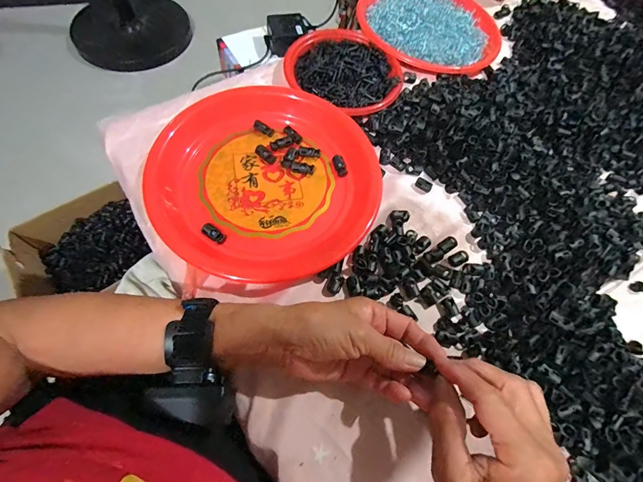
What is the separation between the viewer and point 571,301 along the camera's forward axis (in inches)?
13.63

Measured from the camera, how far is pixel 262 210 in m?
0.377

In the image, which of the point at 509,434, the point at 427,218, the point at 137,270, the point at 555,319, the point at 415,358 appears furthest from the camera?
the point at 137,270

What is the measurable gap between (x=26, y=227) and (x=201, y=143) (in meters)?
0.540

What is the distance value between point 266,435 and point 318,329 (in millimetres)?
113

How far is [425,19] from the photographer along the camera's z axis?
50.9cm

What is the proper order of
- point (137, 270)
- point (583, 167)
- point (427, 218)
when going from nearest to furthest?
1. point (427, 218)
2. point (583, 167)
3. point (137, 270)

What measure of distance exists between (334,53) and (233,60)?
0.332 m

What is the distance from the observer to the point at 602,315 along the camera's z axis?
35.8 cm

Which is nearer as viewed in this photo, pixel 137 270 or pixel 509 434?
pixel 509 434

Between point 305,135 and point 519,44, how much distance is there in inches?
15.77

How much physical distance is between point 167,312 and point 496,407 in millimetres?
251

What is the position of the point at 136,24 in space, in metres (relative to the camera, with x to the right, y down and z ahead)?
(-0.648, -0.756, 1.131)

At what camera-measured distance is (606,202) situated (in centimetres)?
41.9

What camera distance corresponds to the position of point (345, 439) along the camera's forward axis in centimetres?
29.9

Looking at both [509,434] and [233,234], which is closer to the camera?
[509,434]

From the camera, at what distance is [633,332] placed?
0.369 meters

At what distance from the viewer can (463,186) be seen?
0.415 m

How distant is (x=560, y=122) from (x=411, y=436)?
43.3cm

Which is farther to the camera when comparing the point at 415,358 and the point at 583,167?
the point at 583,167

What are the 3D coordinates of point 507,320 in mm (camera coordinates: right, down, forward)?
(186, 80, 347)

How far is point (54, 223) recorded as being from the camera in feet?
2.309

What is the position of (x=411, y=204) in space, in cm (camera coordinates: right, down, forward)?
(10.7, -4.4, 40.6)
